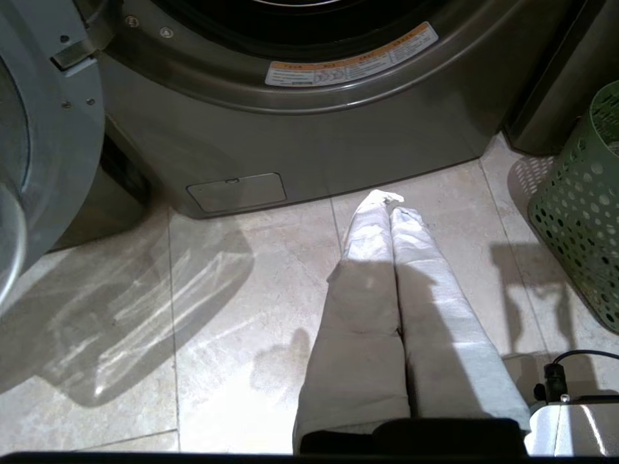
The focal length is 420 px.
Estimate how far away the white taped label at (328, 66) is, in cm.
56.6
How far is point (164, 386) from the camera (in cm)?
72.1
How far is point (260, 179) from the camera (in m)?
0.728
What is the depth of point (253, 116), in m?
0.571
